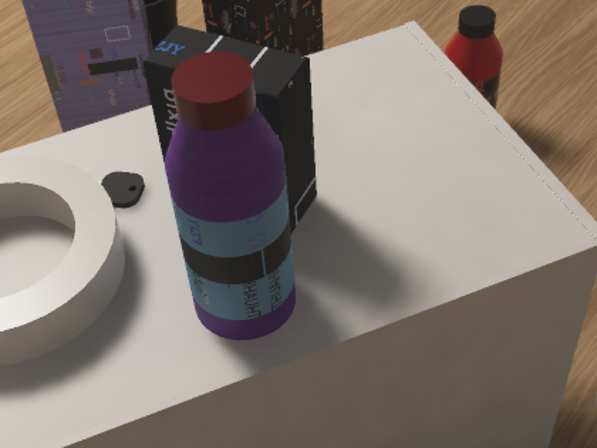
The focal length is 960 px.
the bottle at (229,199) camera depth: 366 mm
the spot at (13,433) depth from viewpoint: 402 mm
camera-nearest of the spot at (464,209) and the box at (88,30): The spot at (464,209)
viewer distance to the spot at (511,423): 551 mm
distance camera to the spot at (238,141): 358 mm
the spot at (212,204) z-depth: 368 mm
